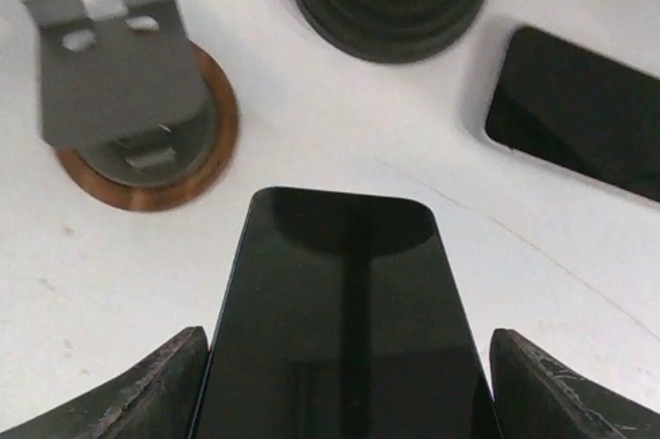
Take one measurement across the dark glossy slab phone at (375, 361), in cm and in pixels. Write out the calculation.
Actual span ≈ 6.7 cm
Edges: (209, 357), (481, 365)
Apparent span = √((481 − 209)² + (365 − 357)²) = 272 px
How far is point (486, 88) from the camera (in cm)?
32.3
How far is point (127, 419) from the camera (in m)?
0.087
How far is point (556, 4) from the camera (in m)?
0.330
